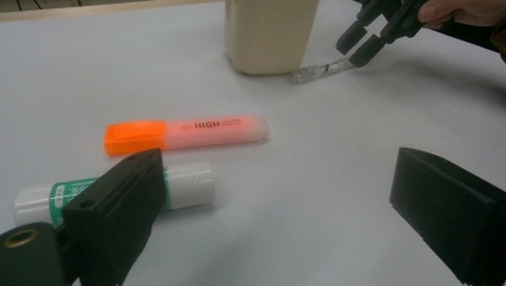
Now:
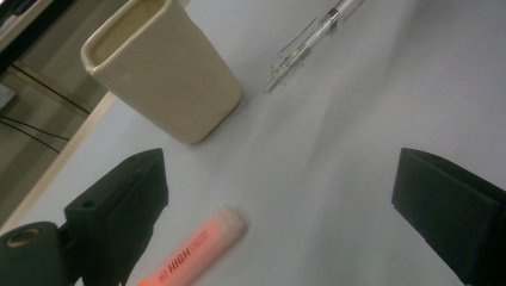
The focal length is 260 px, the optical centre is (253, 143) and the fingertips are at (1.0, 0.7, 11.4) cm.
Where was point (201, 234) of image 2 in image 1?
[234, 119]
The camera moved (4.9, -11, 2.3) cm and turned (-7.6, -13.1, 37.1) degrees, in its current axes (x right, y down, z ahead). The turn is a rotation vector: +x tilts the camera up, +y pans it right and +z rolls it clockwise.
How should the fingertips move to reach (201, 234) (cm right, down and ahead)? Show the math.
In image 1: (234, 119)
Lens distortion: small
Without the rotation = (234, 119) rotated by (7.6, 13.1, -37.1) degrees = (268, 84)
Shift in y = 84 - 234 = -150 px
Pixels from centre = 84 - 143 = -59 px
Depth = (focal length * move down - pixels from centre * move ahead) / shift = (260 * (-11) - (-59) * 2.3) / (-150) = (-2860 - (-135.7)) / (-150) = -2724.3 / (-150) = 18.2 cm
Right of the camera = (x - centre x) * depth / focal length = (201 - 253) * 18.2 / 260 = -3.6 cm
Down from the camera = (y - centre y) * depth / focal length = (234 - 143) * 18.2 / 260 = 6.4 cm
From the fingertips = (right, down, depth) - fingertips = (-3.6, 6.4, 18.2) - (1.0, 0.7, 11.4) = (-4.6, 5.7, 6.8) cm
Is that point where the fingertips would close? no
